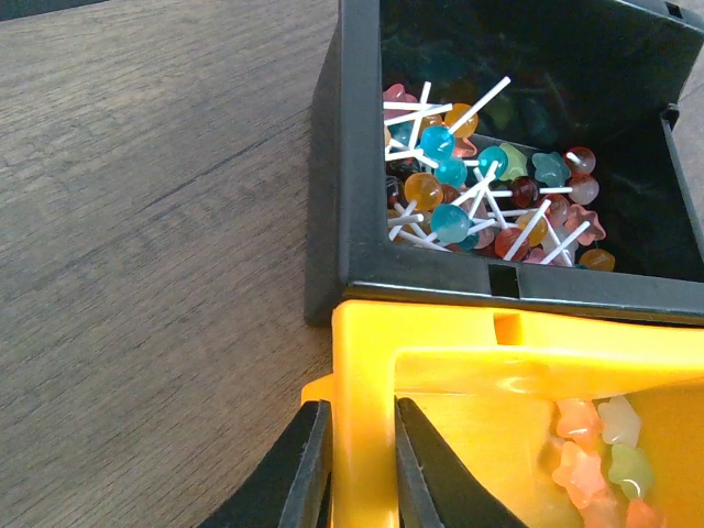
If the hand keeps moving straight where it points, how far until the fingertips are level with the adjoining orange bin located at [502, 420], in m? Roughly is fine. Close to 0.05 meters.
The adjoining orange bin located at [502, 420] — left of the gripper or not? no
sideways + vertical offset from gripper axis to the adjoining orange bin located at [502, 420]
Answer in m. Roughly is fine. The gripper should go 0.06 meters to the right and 0.05 meters down.
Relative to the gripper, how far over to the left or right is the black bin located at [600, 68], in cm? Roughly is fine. From here, 10 centimeters to the right.
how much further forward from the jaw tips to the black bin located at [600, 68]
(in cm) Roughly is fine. Roughly 12 centimeters.
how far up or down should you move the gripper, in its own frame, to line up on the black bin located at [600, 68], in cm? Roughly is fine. The TCP, moving up or down in gripper coordinates to center on the black bin located at [600, 68], needs to go 7 centimeters up.
